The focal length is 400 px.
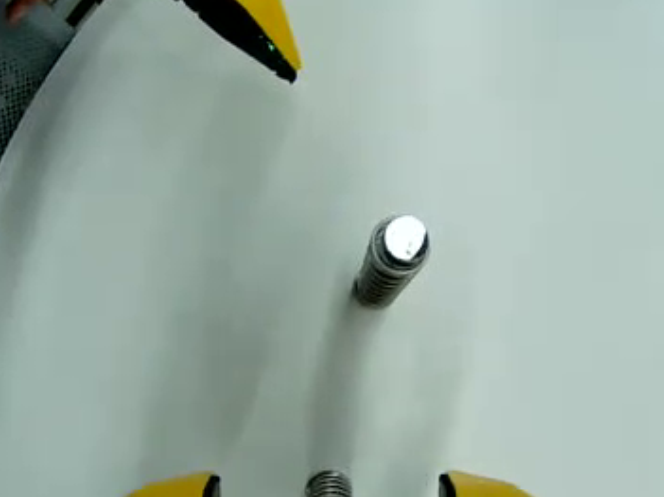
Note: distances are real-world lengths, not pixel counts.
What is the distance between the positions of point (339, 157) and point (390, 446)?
123mm

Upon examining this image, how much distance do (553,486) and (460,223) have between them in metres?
0.126

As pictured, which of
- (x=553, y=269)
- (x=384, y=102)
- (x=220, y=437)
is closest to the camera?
(x=220, y=437)

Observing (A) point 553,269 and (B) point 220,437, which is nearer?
(B) point 220,437

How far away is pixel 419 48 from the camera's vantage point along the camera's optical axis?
7.77 inches

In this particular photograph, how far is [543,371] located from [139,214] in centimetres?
19.1

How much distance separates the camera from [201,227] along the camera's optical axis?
0.535 ft

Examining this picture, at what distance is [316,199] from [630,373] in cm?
17.3

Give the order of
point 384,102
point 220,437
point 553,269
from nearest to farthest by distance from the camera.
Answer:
point 220,437
point 553,269
point 384,102

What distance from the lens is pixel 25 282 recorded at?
15.3cm

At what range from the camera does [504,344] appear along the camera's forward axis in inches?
5.98

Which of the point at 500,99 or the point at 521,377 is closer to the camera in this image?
the point at 521,377

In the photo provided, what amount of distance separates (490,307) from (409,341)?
38 mm

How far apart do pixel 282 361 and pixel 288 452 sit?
3.6cm

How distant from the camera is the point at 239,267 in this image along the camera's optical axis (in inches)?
6.24

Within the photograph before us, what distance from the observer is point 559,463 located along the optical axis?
136mm

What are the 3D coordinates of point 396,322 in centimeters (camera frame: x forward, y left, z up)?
(15.4, -2.5, -2.9)

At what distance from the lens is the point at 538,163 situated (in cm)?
17.9

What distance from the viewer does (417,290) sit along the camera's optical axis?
0.158 meters

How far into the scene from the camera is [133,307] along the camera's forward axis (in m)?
0.152

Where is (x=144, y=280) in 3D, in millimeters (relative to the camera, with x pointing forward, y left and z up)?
(156, 79, -12)

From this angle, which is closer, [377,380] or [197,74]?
[377,380]

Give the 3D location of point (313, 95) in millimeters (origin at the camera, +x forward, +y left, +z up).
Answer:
(185, 9, 75)
